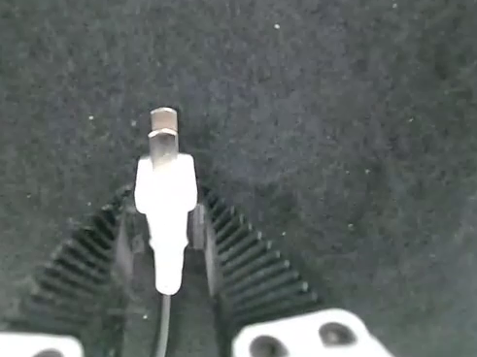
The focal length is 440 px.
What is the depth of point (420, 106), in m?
0.113
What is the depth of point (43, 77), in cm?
10.4
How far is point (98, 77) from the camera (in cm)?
10.5
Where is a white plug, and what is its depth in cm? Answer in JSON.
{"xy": [175, 170], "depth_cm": 10.8}
